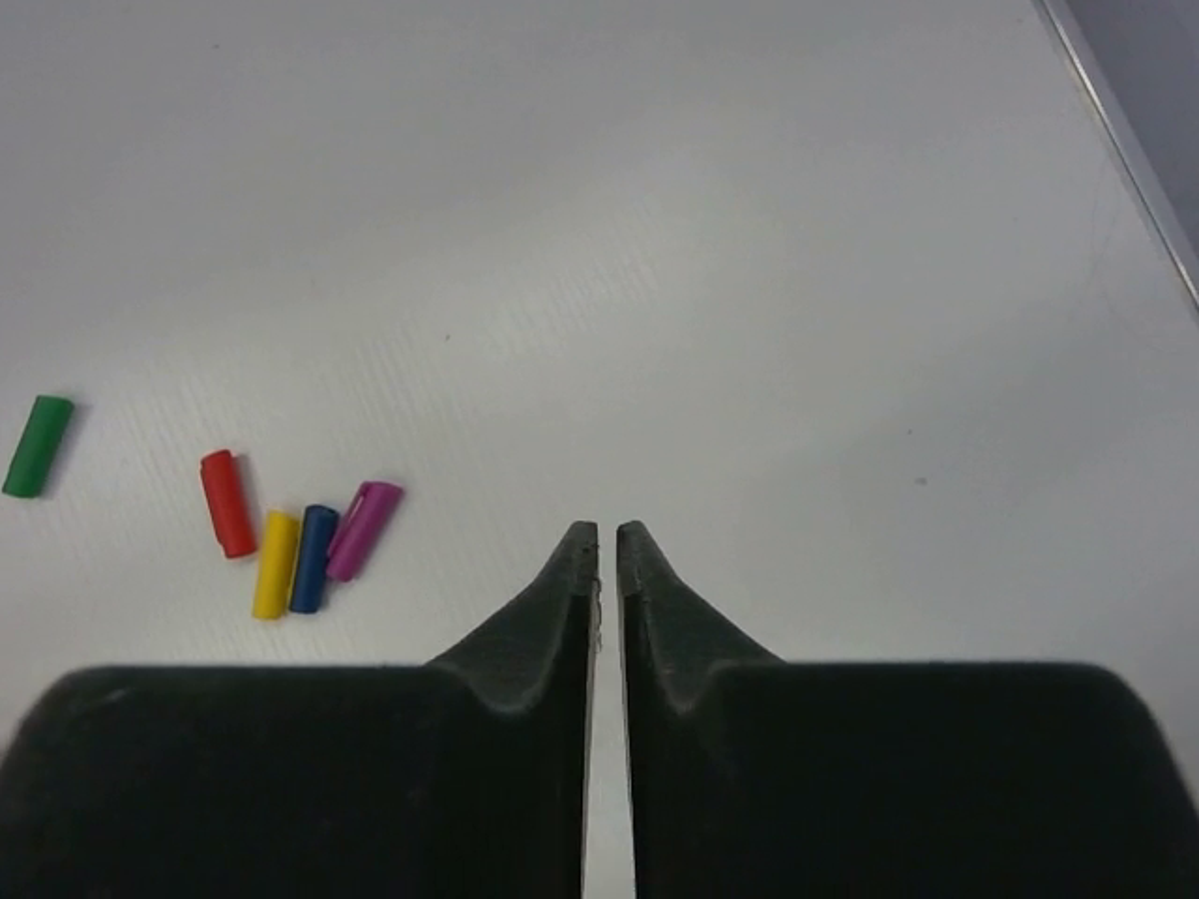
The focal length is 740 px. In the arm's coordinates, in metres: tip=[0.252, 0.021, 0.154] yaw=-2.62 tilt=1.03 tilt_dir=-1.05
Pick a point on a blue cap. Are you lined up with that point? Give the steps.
Blue cap: at (319, 532)
Going straight down, the gripper lands at: (615, 549)
Error right in the image ≈ -0.113 m
Error up in the image ≈ 0.007 m
Image right, in the arm's axes = (cos(yaw), sin(yaw)) = (cos(-2.62), sin(-2.62)) = (-0.867, -0.498)
Image up, in the arm's axes = (-sin(yaw), cos(yaw)) = (0.498, -0.867)
Move = error right * image right + error up * image up = -0.113 * (-0.867, -0.498) + 0.007 * (0.498, -0.867) = (0.101, 0.050) m
Target = tip + move = (0.252, 0.021) + (0.101, 0.050) = (0.353, 0.071) m
Length of the move = sqrt(0.101^2 + 0.050^2) = 0.113 m
Lined up (within 0.02 m)? 0.113 >= 0.02, so no
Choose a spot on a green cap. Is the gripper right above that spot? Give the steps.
Green cap: at (47, 422)
Going straight down, the gripper lands at: (615, 549)
Error right in the image ≈ -0.222 m
Error up in the image ≈ 0.051 m
Image right, in the arm's axes = (cos(yaw), sin(yaw)) = (cos(-2.62), sin(-2.62)) = (-0.867, -0.498)
Image up, in the arm's axes = (-sin(yaw), cos(yaw)) = (0.498, -0.867)
Move = error right * image right + error up * image up = -0.222 * (-0.867, -0.498) + 0.051 * (0.498, -0.867) = (0.218, 0.066) m
Target = tip + move = (0.252, 0.021) + (0.218, 0.066) = (0.470, 0.087) m
Length of the move = sqrt(0.218^2 + 0.066^2) = 0.228 m
Lined up (within 0.02 m)? 0.228 >= 0.02, so no
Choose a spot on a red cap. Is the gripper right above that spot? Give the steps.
Red cap: at (218, 469)
Going straight down, the gripper lands at: (615, 549)
Error right in the image ≈ -0.153 m
Error up in the image ≈ 0.031 m
Image right, in the arm's axes = (cos(yaw), sin(yaw)) = (cos(-2.62), sin(-2.62)) = (-0.867, -0.498)
Image up, in the arm's axes = (-sin(yaw), cos(yaw)) = (0.498, -0.867)
Move = error right * image right + error up * image up = -0.153 * (-0.867, -0.498) + 0.031 * (0.498, -0.867) = (0.148, 0.049) m
Target = tip + move = (0.252, 0.021) + (0.148, 0.049) = (0.400, 0.070) m
Length of the move = sqrt(0.148^2 + 0.049^2) = 0.156 m
Lined up (within 0.02 m)? 0.156 >= 0.02, so no
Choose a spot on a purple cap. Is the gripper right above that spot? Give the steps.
Purple cap: at (377, 497)
Going straight down, the gripper lands at: (615, 549)
Error right in the image ≈ -0.091 m
Error up in the image ≈ 0.021 m
Image right, in the arm's axes = (cos(yaw), sin(yaw)) = (cos(-2.62), sin(-2.62)) = (-0.867, -0.498)
Image up, in the arm's axes = (-sin(yaw), cos(yaw)) = (0.498, -0.867)
Move = error right * image right + error up * image up = -0.091 * (-0.867, -0.498) + 0.021 * (0.498, -0.867) = (0.089, 0.027) m
Target = tip + move = (0.252, 0.021) + (0.089, 0.027) = (0.341, 0.048) m
Length of the move = sqrt(0.089^2 + 0.027^2) = 0.093 m
Lined up (within 0.02 m)? 0.093 >= 0.02, so no
